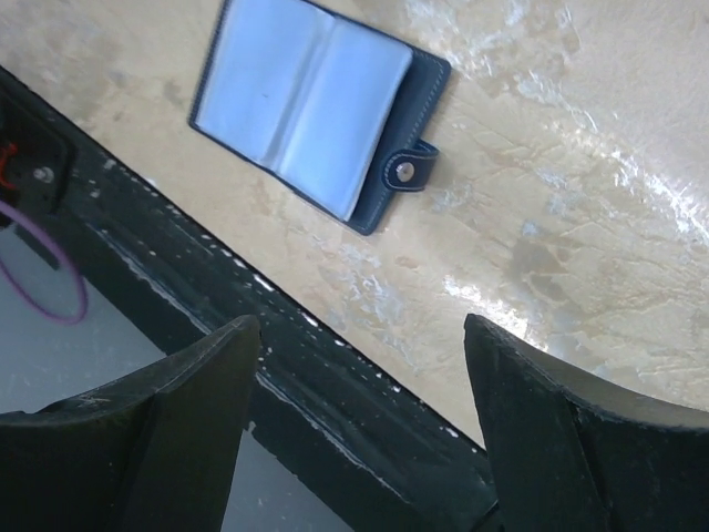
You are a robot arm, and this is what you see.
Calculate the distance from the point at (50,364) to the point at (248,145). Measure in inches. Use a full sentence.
The estimated distance from the point at (248,145) to the point at (50,364) is 12.8 inches.
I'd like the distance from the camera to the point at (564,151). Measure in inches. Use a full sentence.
The range from the camera to the point at (564,151) is 8.4 inches.
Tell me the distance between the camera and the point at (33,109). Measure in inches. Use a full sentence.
The distance from the camera to the point at (33,109) is 14.5 inches.
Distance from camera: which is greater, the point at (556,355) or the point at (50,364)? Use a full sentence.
Of the point at (556,355) and the point at (50,364), the one sitting further away is the point at (50,364).
